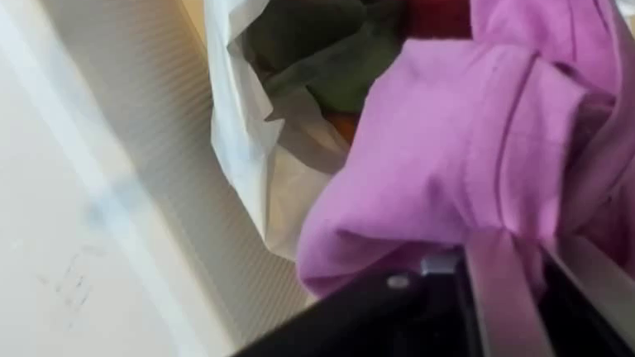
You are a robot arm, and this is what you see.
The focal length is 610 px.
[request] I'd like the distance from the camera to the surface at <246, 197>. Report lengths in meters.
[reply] 0.39 meters.
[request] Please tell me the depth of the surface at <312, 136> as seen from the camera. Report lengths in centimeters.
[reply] 44 centimeters.
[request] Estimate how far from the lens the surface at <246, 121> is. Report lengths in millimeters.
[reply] 364 millimeters.
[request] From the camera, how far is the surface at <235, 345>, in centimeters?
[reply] 41 centimeters.
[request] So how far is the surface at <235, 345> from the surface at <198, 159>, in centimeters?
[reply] 13 centimeters.
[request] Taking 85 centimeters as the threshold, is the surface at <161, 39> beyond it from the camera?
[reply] No.
